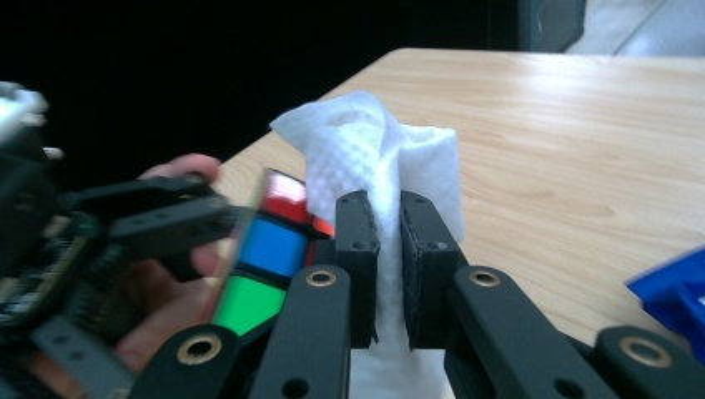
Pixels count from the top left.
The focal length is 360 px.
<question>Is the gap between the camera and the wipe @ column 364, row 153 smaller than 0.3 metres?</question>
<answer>yes</answer>
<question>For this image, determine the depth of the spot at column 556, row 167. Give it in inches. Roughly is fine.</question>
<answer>approximately 12 inches</answer>
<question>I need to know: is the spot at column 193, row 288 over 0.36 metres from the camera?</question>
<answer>no</answer>
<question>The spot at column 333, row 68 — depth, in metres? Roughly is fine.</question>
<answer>approximately 1.25 metres</answer>
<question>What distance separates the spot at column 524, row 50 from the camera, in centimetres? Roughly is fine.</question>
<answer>approximately 136 centimetres</answer>
